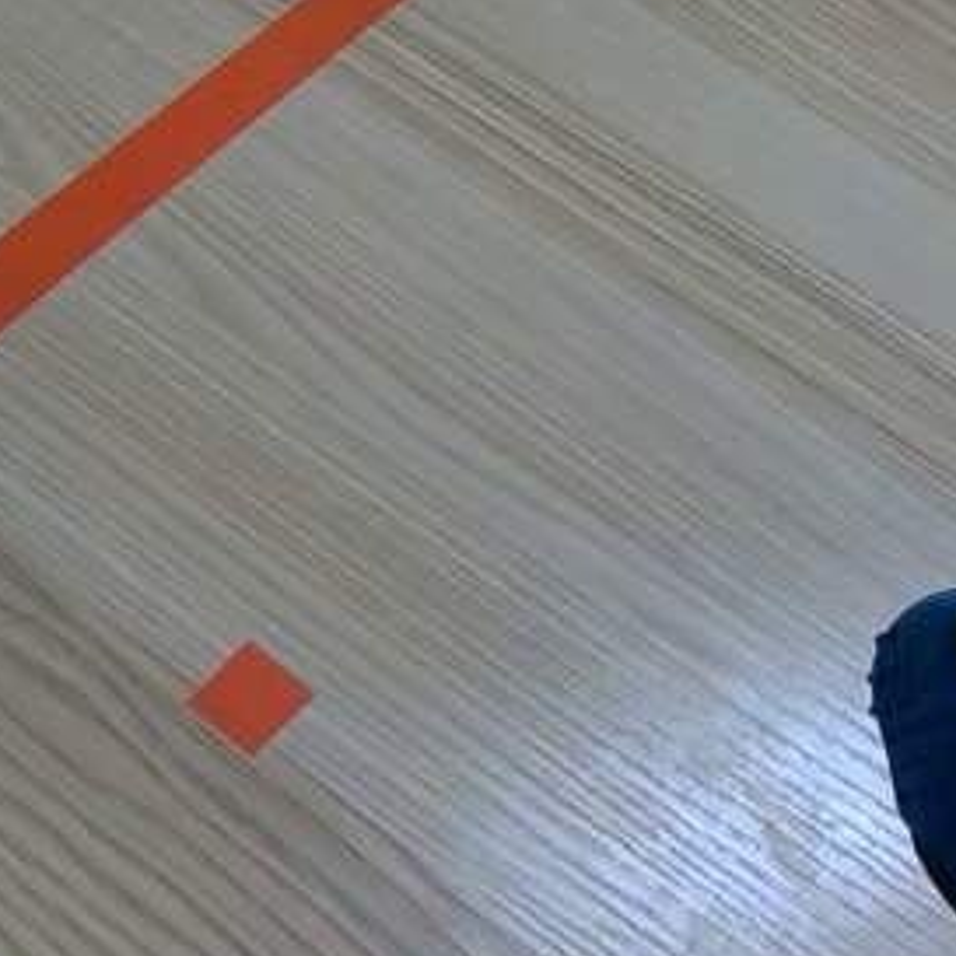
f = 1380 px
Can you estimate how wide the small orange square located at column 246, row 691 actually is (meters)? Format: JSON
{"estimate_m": 0.020}
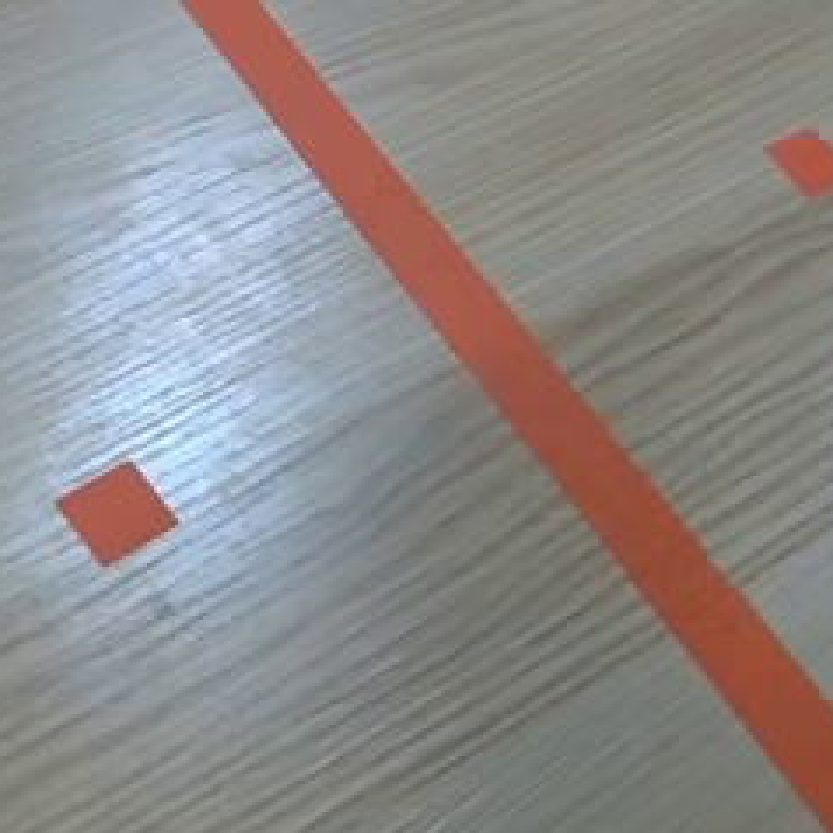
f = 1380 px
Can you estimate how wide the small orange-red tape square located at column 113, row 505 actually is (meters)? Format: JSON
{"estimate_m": 0.020}
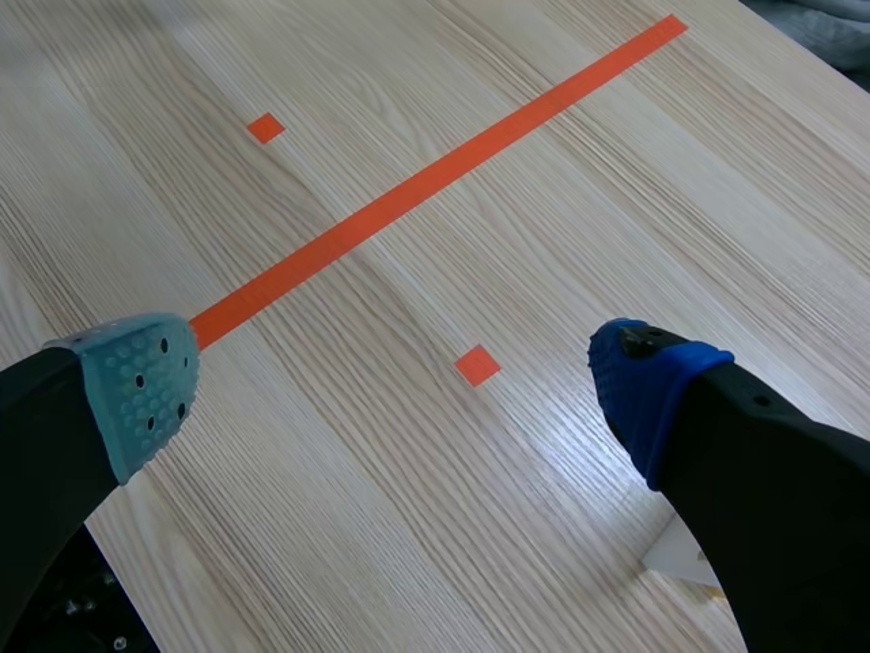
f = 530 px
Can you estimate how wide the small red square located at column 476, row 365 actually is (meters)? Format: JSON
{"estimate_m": 0.020}
